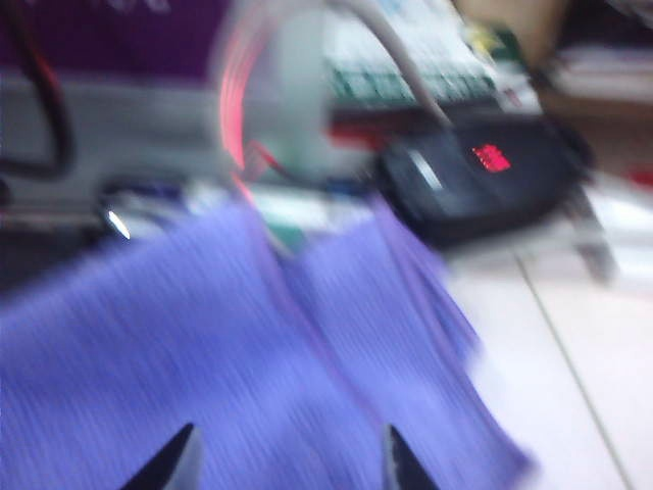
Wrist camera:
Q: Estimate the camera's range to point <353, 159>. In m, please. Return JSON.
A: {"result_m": 0.225}
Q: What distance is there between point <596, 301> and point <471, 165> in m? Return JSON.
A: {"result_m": 0.087}
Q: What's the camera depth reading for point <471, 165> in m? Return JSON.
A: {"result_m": 0.221}
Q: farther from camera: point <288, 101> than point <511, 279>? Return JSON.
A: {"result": false}
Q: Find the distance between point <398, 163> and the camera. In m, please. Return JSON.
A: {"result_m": 0.217}
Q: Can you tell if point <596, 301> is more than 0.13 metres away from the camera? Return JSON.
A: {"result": true}
